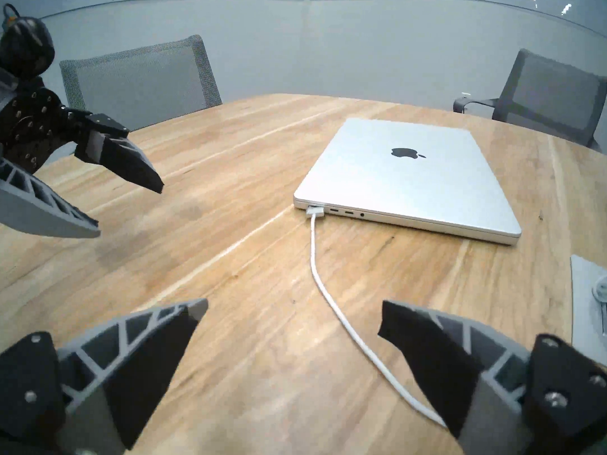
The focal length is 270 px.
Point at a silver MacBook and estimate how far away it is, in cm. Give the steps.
Location: (427, 177)
Edges: (318, 158), (501, 189)
Apparent size = sqrt((501 - 318)^2 + (189 - 158)^2) = 186 px
True size ≈ 21.8 cm
Distance from the camera = focal length * true size / apparent size = 270 * 21.8 / 186 = 31.6 cm
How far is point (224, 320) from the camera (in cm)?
18.4
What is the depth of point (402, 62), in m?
2.05
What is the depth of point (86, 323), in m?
0.18
